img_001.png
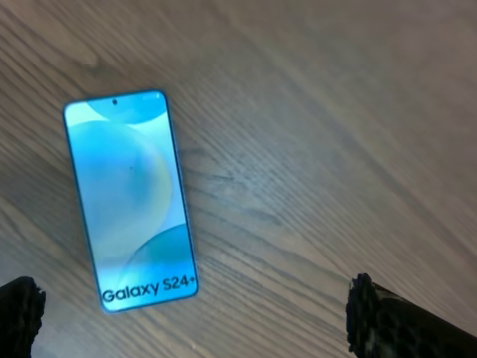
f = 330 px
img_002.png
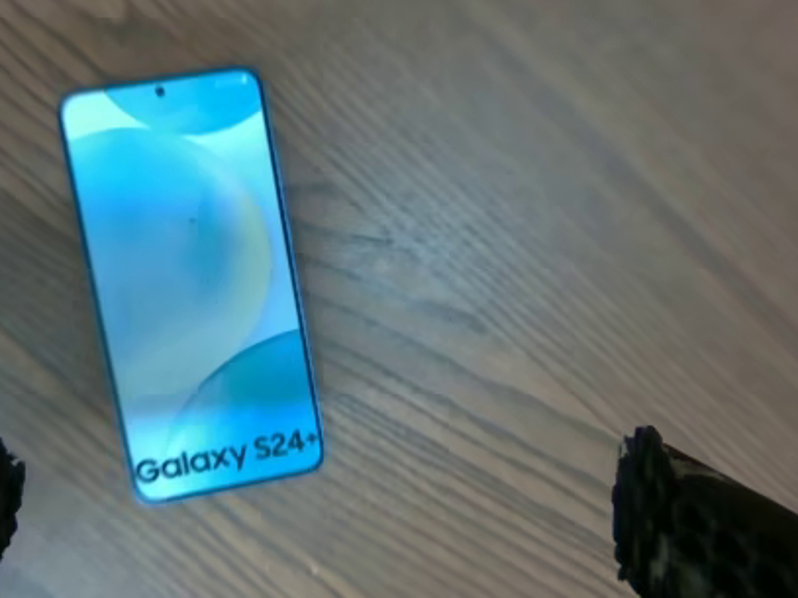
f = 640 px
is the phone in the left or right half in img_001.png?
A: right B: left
B
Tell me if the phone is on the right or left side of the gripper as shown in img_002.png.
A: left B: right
A
